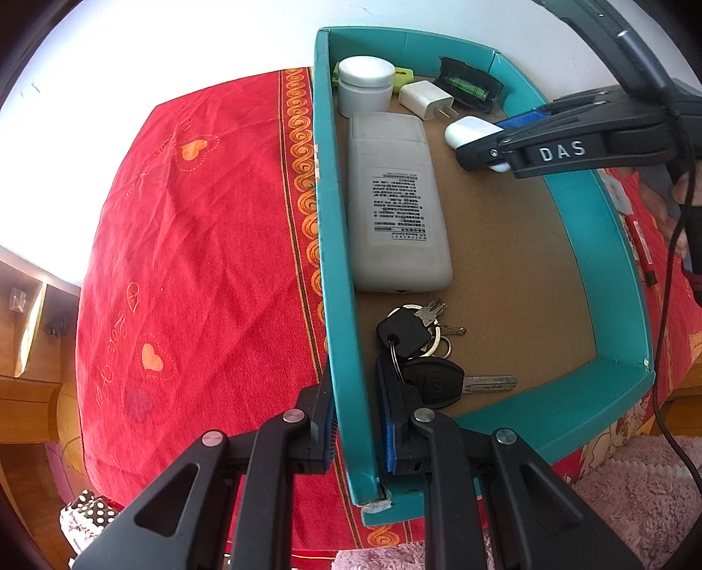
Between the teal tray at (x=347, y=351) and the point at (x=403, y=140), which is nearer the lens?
teal tray at (x=347, y=351)

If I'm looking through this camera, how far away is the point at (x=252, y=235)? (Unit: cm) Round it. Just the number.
17

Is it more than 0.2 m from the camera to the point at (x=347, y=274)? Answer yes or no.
No

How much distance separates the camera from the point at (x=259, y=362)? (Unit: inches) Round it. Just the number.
6

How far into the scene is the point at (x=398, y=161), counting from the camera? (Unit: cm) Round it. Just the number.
14

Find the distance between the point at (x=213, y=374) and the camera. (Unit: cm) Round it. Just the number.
15

